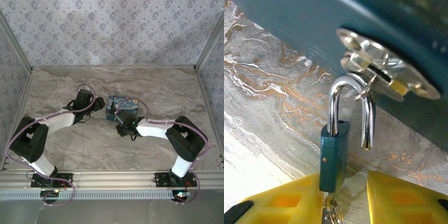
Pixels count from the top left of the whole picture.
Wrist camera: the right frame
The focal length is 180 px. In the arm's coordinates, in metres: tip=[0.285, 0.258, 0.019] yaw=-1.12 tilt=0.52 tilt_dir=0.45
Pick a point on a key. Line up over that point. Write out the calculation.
Key: at (330, 215)
Going straight down, the gripper lands at: (345, 181)
Error right in the picture ≈ -0.009 m
Error up in the picture ≈ -0.018 m
Picture right, in the arm's axes = (cos(yaw), sin(yaw)) = (cos(-1.12), sin(-1.12)) = (0.436, -0.900)
Picture up, in the arm's axes = (-sin(yaw), cos(yaw)) = (0.900, 0.436)
Move = error right × picture right + error up × picture up = -0.009 × (0.436, -0.900) + (-0.018) × (0.900, 0.436) = (-0.020, 0.000) m
Target = tip + move = (0.285, 0.258) + (-0.020, 0.000) = (0.265, 0.258) m
Length of the move = √((-0.020)² + 0.000²) = 0.02000 m
Lined up already (within 0.02 m)? 0.02000 ≥ 0.02, so no
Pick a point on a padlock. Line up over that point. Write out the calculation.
Padlock: at (334, 156)
Going straight down, the gripper lands at: (345, 181)
Error right in the picture ≈ -0.005 m
Error up in the picture ≈ 0.016 m
Picture right, in the arm's axes = (cos(yaw), sin(yaw)) = (cos(-1.12), sin(-1.12)) = (0.436, -0.900)
Picture up, in the arm's axes = (-sin(yaw), cos(yaw)) = (0.900, 0.436)
Move = error right × picture right + error up × picture up = -0.005 × (0.436, -0.900) + 0.016 × (0.900, 0.436) = (0.012, 0.011) m
Target = tip + move = (0.285, 0.258) + (0.012, 0.011) = (0.297, 0.269) m
Length of the move = √(0.012² + 0.011²) = 0.016 m
Lined up already (within 0.02 m)? 0.016 < 0.02, so yes
